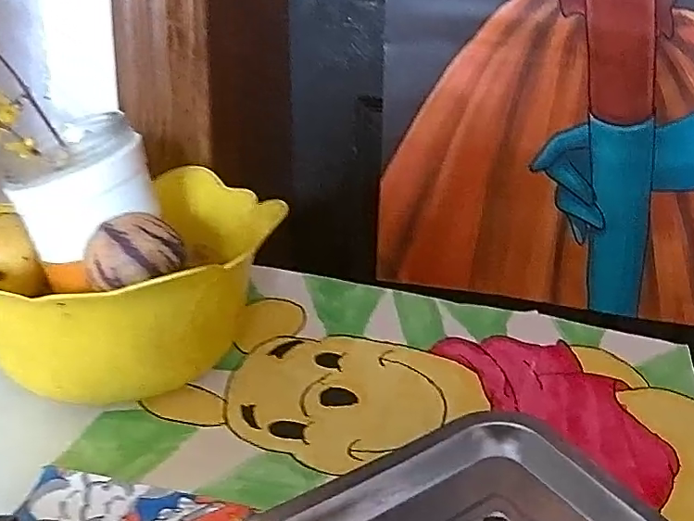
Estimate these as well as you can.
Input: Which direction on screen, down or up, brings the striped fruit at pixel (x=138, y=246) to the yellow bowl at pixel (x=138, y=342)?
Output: down
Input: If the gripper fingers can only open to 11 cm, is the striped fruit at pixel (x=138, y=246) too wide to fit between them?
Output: no
